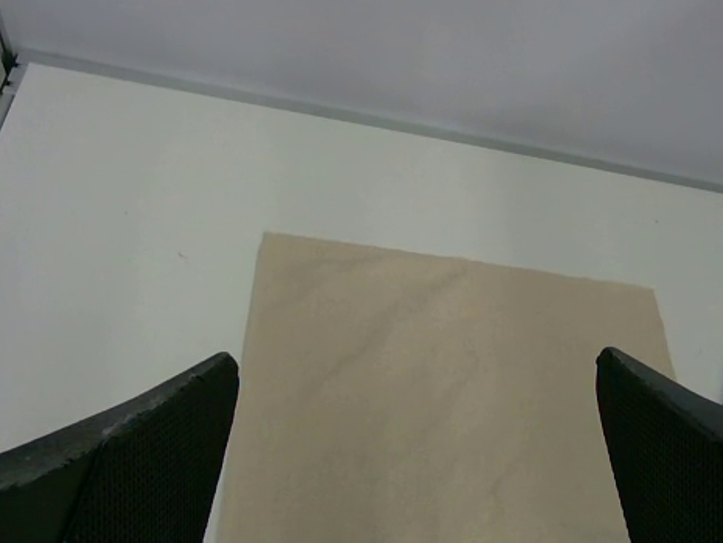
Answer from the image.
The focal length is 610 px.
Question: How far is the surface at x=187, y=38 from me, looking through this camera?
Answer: 72.6 cm

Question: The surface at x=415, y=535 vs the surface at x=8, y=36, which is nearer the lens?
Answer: the surface at x=415, y=535

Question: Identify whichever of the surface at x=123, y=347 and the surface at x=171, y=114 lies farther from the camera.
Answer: the surface at x=171, y=114

